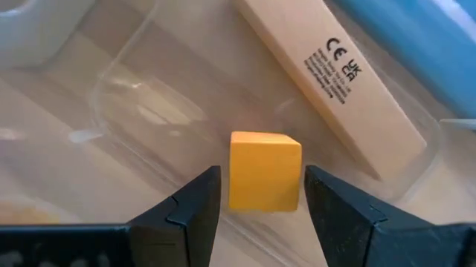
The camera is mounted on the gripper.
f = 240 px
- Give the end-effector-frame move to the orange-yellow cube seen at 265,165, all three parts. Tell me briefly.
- 0.1 cm to the left, 0.9 cm up and 0.8 cm back to get there.
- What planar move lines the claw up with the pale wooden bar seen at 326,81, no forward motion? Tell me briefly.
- I'd say 2.8 cm to the right and 3.9 cm up.
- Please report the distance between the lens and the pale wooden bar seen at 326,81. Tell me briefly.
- Around 11.1 cm.
